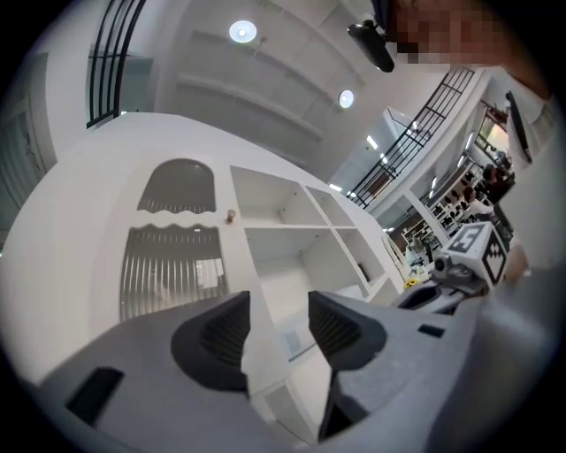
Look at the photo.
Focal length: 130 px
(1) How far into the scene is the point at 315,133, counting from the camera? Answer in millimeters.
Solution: The camera is 4695 mm from the point at 315,133.
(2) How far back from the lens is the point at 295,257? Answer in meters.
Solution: It's about 0.675 m away.
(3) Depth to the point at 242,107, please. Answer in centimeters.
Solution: 314.2 cm.
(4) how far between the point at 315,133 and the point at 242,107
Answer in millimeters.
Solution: The distance is about 2971 mm.
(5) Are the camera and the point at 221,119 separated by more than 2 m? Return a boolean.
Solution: true
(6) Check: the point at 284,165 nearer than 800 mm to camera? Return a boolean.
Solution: false
